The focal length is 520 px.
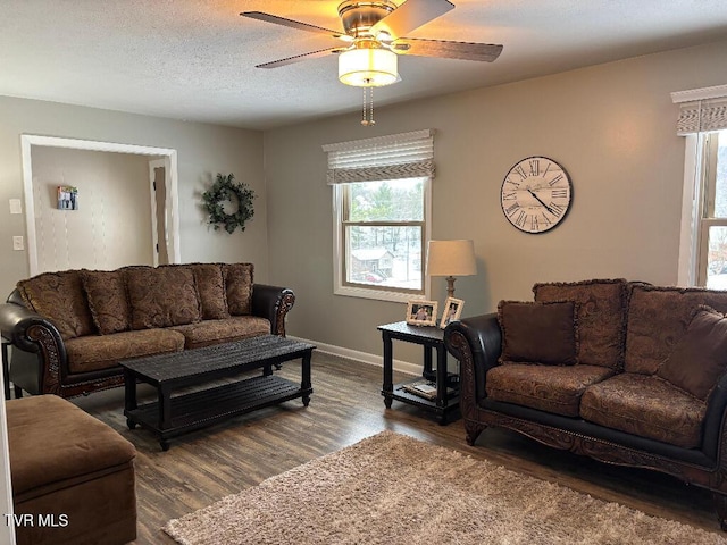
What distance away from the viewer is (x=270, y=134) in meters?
6.06

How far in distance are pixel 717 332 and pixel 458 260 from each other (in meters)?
1.70

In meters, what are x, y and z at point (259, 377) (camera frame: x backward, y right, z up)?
(-4.33, -0.86, -0.87)

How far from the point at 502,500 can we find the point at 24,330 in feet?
10.3

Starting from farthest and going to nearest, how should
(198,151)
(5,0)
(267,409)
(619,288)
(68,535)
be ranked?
(198,151) → (267,409) → (619,288) → (5,0) → (68,535)

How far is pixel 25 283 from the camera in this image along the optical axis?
398 centimetres

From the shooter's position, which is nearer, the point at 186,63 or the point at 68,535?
the point at 68,535

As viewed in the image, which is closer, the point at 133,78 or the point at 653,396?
the point at 653,396

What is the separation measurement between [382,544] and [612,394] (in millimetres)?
1393

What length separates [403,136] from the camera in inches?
185

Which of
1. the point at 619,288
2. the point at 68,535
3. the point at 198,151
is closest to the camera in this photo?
the point at 68,535

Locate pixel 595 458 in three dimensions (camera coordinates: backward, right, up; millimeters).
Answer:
(-2697, 1196, -956)

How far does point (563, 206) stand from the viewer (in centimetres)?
379

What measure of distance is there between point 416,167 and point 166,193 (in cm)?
273

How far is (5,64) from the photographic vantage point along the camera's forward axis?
11.4 ft

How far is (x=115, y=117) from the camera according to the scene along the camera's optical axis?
4.99 metres

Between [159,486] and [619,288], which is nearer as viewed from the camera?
[159,486]

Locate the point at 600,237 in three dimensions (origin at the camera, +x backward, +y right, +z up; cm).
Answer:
(-366, 166, 24)

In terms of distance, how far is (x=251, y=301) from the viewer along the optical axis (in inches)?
200

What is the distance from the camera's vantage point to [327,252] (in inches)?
218

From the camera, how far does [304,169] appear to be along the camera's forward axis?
5680 mm

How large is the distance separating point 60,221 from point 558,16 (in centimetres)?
587

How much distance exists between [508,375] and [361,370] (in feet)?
6.77
